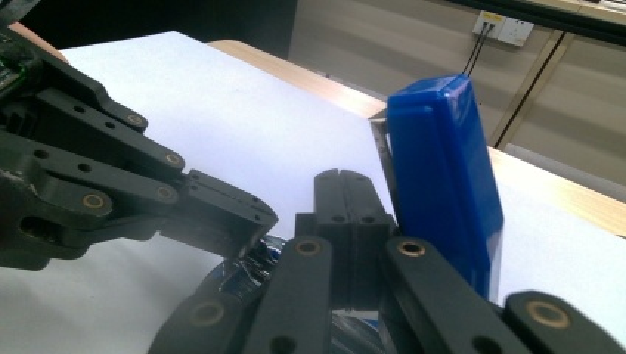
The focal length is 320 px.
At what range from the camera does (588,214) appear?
0.929 ft

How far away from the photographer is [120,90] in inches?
11.45

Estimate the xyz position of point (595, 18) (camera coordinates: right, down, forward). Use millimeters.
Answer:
(649, -363, 732)

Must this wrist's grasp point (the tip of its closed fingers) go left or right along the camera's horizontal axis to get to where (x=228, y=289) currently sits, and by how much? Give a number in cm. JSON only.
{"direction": "left", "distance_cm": 4.3}

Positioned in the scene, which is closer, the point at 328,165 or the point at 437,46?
the point at 328,165

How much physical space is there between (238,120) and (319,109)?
0.269 ft

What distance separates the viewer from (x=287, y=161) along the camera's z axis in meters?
0.24

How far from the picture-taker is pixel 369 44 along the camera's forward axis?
1.32 m

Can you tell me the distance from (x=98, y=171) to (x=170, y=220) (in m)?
0.03

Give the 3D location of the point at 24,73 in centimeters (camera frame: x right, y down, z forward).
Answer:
(-9.0, -3.3, 10.0)

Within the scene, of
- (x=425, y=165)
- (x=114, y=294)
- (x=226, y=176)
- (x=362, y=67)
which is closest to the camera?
(x=425, y=165)

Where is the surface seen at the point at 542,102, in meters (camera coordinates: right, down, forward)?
(0.820, -0.264, 1.135)

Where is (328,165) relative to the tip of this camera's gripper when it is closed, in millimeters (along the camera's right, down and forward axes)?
(4, -15, 136)

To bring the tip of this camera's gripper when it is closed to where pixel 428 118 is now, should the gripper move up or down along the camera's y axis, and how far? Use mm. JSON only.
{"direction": "up", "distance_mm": 19}

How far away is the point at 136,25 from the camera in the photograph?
2.371 ft

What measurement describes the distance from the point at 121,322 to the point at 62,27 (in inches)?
28.38

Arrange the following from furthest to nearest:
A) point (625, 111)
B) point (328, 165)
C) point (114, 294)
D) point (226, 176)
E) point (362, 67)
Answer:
point (362, 67) > point (625, 111) > point (328, 165) > point (226, 176) > point (114, 294)

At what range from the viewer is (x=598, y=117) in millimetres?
1075

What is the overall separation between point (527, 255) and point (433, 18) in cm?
118.5

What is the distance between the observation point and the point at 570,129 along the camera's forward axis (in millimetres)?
1131

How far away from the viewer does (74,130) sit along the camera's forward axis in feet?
0.36

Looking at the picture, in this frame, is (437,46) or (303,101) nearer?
(303,101)

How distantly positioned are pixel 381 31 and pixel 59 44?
3.464ft

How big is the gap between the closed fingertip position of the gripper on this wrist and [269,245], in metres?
0.06

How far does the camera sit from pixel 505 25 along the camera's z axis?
1.07 metres

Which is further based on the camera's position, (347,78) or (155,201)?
(347,78)

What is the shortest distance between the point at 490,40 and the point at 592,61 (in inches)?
12.08
